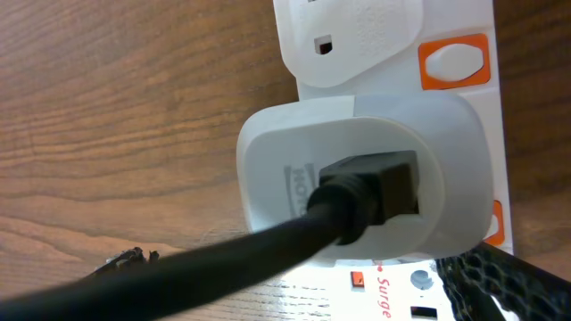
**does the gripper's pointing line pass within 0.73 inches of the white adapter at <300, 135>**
No

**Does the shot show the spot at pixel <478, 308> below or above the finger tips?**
Below

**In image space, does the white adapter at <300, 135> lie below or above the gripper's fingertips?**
Above

